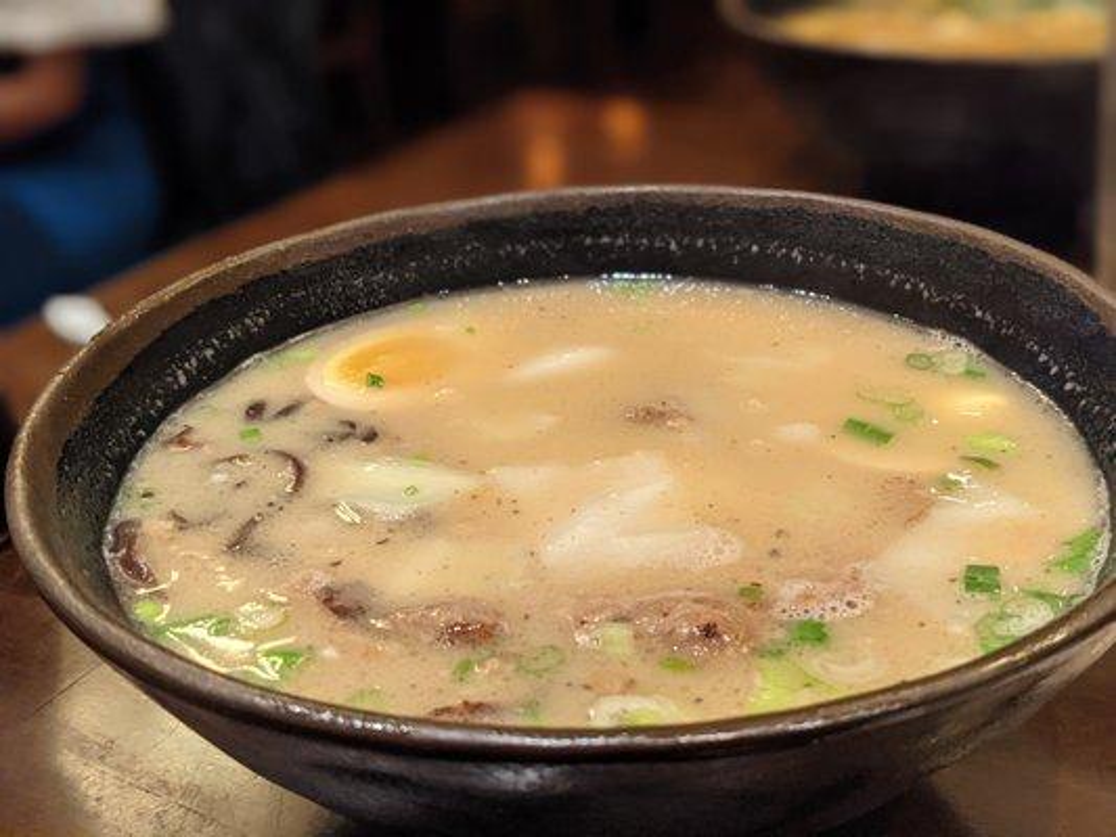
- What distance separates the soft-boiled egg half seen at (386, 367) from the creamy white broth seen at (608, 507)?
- 0.082 m.
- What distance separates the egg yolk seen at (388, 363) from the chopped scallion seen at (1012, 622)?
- 0.164 m.
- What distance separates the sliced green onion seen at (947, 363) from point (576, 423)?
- 0.083 m.
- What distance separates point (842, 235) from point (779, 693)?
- 0.145 m.
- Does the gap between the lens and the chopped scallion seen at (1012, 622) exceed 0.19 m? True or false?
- True.
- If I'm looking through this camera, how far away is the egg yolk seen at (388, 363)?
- 0.487 m.
